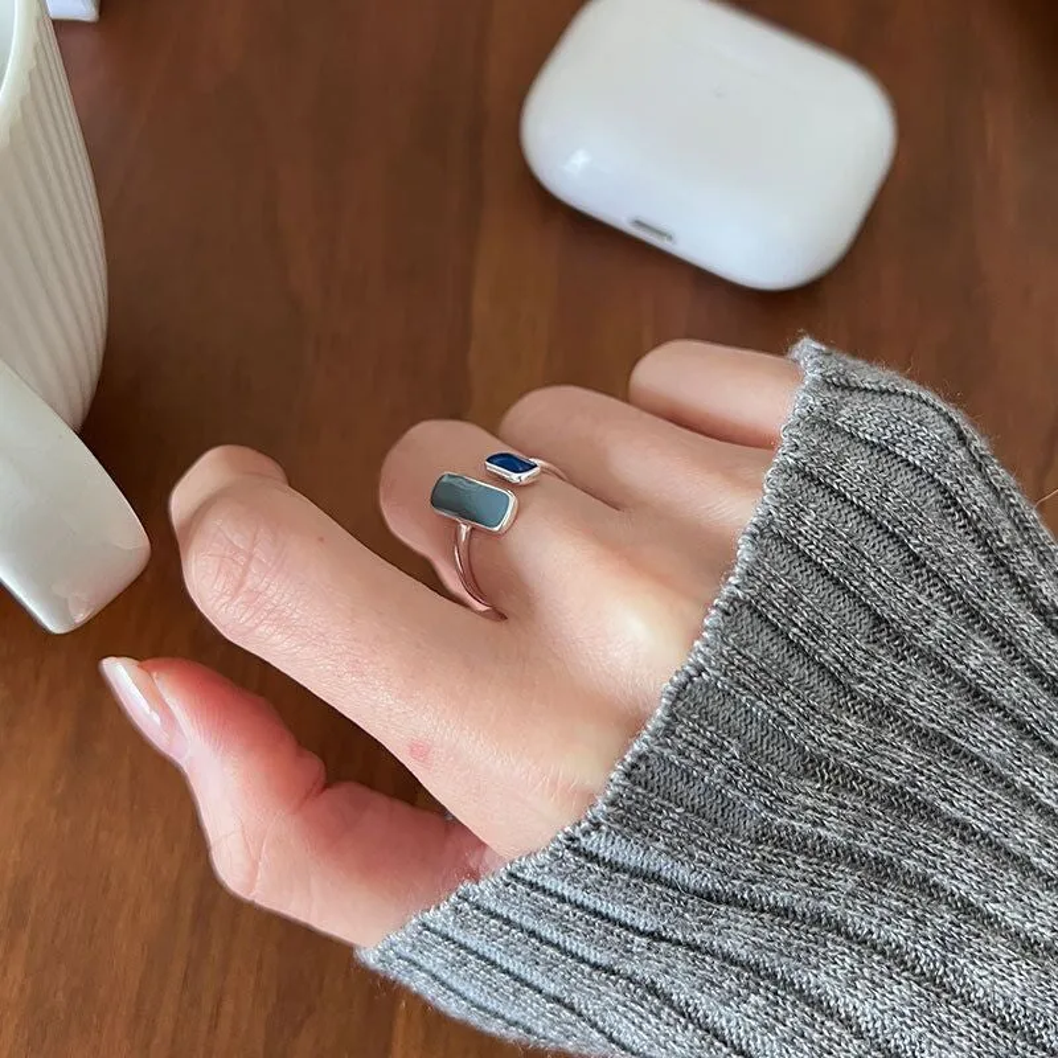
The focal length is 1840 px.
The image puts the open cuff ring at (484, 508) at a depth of 25 cm.
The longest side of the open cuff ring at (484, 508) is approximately 2 cm.
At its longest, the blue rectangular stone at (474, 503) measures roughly 1 cm.
